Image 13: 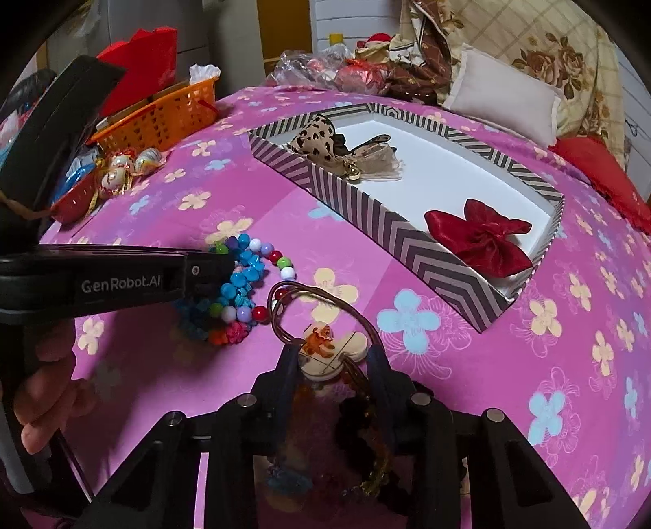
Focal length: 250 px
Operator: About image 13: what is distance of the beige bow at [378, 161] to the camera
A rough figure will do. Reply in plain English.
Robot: From the lens, the beige bow at [378, 161] is about 224 millimeters away.
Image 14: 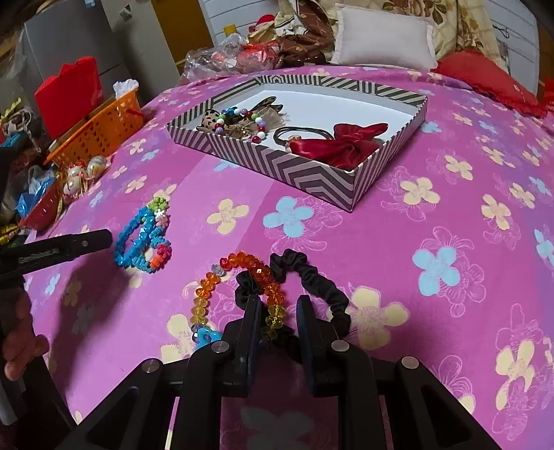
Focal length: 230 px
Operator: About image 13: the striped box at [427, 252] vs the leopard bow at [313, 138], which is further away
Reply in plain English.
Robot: Of the striped box at [427, 252] and the leopard bow at [313, 138], the more distant from the viewpoint is the leopard bow.
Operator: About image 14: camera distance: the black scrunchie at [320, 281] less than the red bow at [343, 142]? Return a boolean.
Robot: true
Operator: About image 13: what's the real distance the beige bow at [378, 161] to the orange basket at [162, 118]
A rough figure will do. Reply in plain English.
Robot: The beige bow at [378, 161] and the orange basket at [162, 118] are 459 millimeters apart.
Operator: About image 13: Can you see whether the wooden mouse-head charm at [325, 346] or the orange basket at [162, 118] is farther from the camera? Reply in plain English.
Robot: Of the wooden mouse-head charm at [325, 346] and the orange basket at [162, 118], the camera is farther from the orange basket.
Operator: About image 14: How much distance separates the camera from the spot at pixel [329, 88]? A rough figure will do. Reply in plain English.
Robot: Relative to the camera, the spot at pixel [329, 88] sits at a depth of 326 millimeters.
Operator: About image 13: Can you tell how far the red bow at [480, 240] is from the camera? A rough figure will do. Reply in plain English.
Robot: From where the picture was taken, the red bow at [480, 240] is about 151 millimeters away.
